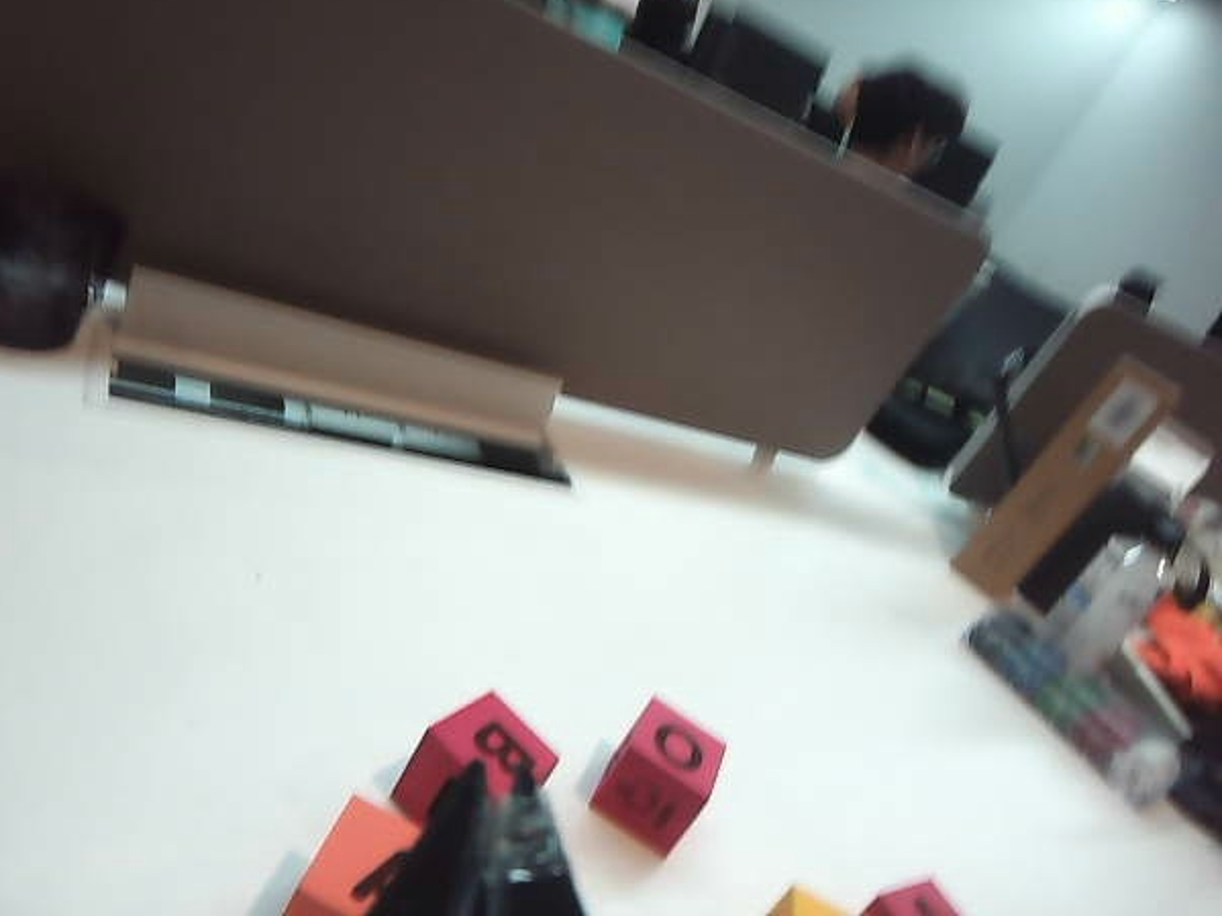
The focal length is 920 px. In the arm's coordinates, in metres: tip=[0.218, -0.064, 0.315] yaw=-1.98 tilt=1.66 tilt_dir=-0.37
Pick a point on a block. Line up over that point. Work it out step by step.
Block: at (657, 784)
Where the gripper would land: below the picture
Offset right in the picture ≈ 0.158 m
Offset up in the picture ≈ 0.310 m
Picture right, in the arm's axes = (cos(yaw), sin(yaw)) = (cos(-1.98), sin(-1.98)) = (-0.398, -0.917)
Picture up, in the arm's axes = (-sin(yaw), cos(yaw)) = (0.917, -0.398)
Move = offset right * picture right + offset up * picture up = 0.158 * (-0.398, -0.917) + 0.310 * (0.917, -0.398) = (0.221, -0.268) m
Goal = tip + move = (0.218, -0.064) + (0.221, -0.268) = (0.439, -0.332) m
Distance to move = sqrt(0.221^2 + (-0.268)^2) = 0.347 m
Already lined up (within 0.02 m)? 0.347 >= 0.02, so no
